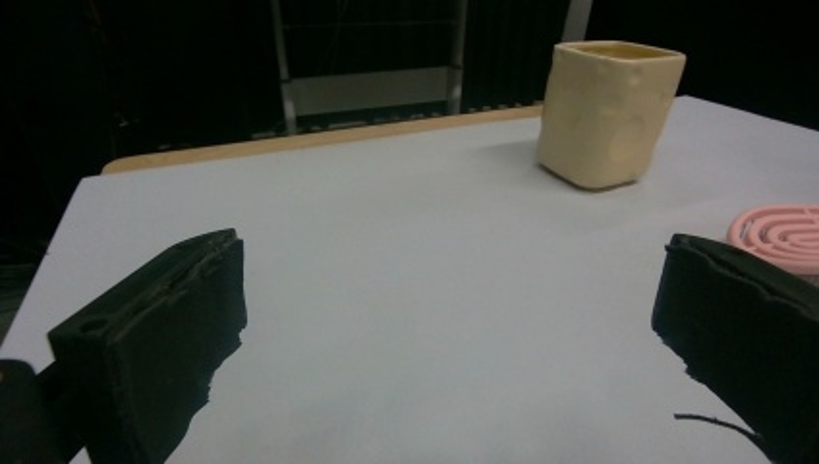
Any idea how wide the cup at pixel (613, 84) is (centimeters)? Reply in plain English. Around 9.8 cm, I'd say.
Tell me the distance from the viewpoint to the cup at pixel (613, 84). Report lengths in centimeters. Reply in plain English. Around 31.7 cm.
